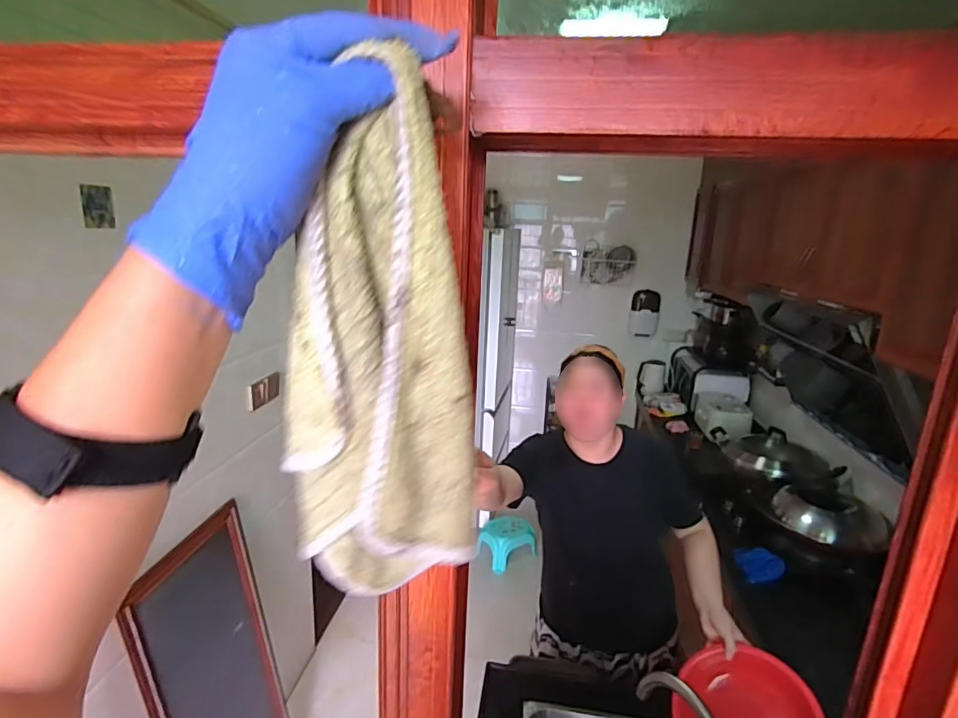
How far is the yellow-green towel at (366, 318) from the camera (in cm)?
27.5
